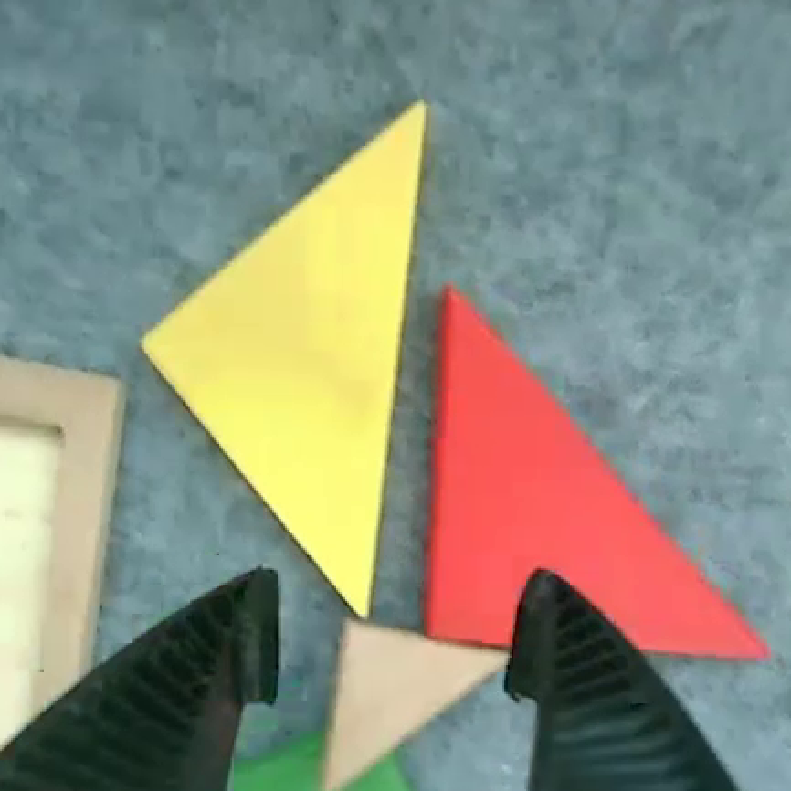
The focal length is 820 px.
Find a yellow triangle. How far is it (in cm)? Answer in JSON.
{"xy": [309, 368], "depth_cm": 15.8}
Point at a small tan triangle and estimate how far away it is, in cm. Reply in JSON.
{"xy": [390, 695], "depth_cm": 16.5}
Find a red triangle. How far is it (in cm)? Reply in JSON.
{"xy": [536, 514], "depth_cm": 16.2}
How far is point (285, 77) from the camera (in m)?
0.157
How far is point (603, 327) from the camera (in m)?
0.164
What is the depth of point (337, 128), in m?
0.159
